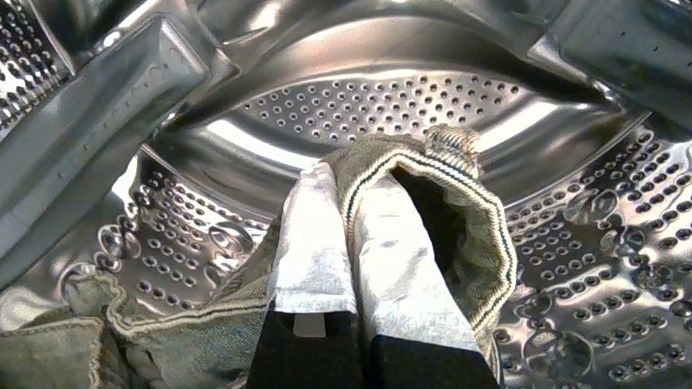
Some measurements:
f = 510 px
the depth at the spot at 470,3 (inches)? Format: JSON Answer: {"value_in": 18.7}
What's the range from the camera to the spot at 470,34 (inches)? Format: JSON Answer: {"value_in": 19.6}
The spot at 67,36 closer than 6.9 in to the lens? Format: JSON Answer: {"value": false}
How far is the spot at 339,37 from where the picture was taken (inches)? Format: JSON Answer: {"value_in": 19.3}
